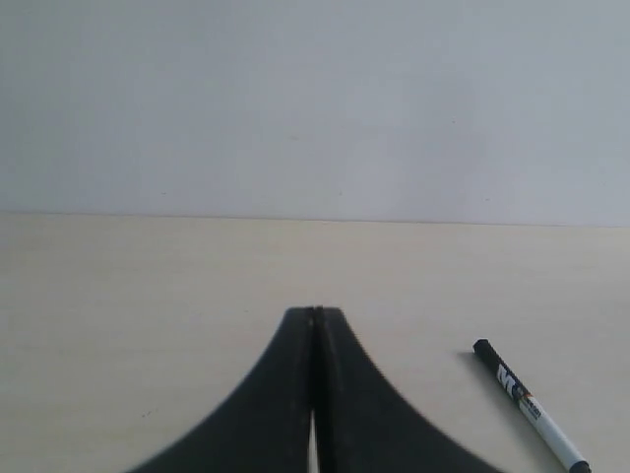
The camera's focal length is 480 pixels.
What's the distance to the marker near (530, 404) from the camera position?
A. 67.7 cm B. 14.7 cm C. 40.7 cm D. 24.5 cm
C

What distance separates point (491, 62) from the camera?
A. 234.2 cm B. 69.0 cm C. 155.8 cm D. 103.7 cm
B

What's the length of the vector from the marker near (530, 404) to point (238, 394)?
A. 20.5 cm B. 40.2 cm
B

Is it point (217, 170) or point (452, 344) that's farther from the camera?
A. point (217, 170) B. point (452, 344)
A

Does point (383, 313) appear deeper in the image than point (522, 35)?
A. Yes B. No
B

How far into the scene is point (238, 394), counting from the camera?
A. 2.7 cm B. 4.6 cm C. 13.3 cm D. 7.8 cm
D

